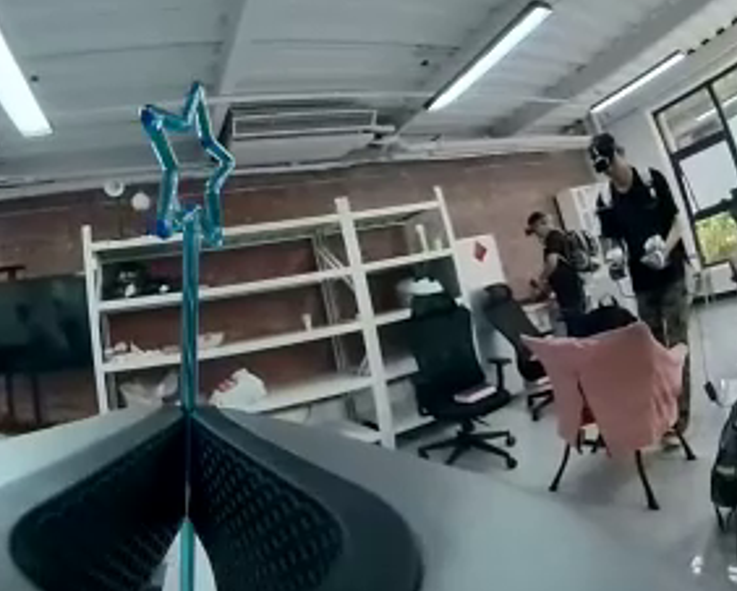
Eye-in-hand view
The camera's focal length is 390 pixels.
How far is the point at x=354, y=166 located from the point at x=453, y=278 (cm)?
The distance is about 145.5cm.
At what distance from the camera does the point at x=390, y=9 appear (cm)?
Its depth is about 220.2cm.
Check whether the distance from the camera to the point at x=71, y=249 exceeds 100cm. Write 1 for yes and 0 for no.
1
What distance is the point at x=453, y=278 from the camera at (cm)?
It's about 362.7cm away.
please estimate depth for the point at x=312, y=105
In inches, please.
116.9in, roughly.
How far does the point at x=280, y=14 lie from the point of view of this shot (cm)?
About 191.3cm.
